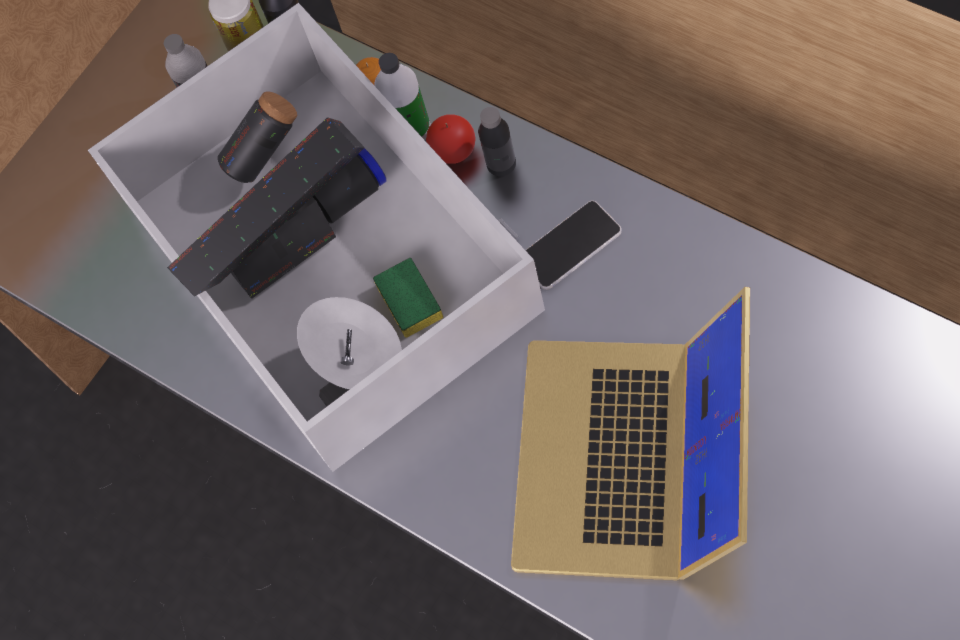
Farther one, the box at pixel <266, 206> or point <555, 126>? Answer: point <555, 126>
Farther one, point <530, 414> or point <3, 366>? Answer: point <3, 366>
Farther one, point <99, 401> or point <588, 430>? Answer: point <99, 401>
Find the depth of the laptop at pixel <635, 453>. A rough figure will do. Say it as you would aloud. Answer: two hundred eleven centimetres
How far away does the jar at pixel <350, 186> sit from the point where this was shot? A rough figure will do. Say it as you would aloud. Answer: two hundred twenty-nine centimetres
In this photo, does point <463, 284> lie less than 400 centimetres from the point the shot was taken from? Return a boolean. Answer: true
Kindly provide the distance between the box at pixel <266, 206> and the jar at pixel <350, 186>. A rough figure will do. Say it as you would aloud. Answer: thirty-one centimetres
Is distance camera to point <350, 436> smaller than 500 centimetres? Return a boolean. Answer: true
